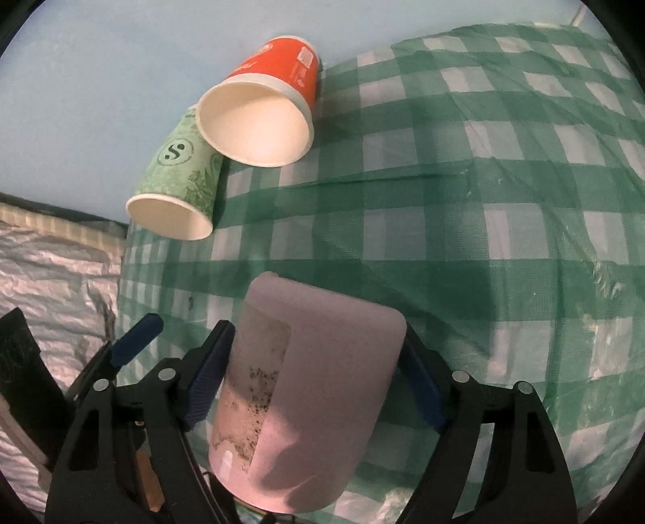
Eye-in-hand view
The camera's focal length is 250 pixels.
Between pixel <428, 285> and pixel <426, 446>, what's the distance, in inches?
3.4 inches
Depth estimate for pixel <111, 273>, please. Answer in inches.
18.9 inches
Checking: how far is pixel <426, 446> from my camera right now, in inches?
3.7 inches
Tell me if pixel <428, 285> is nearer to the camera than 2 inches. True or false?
false
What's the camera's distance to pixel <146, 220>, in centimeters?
20.6 centimeters
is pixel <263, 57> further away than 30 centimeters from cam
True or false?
false
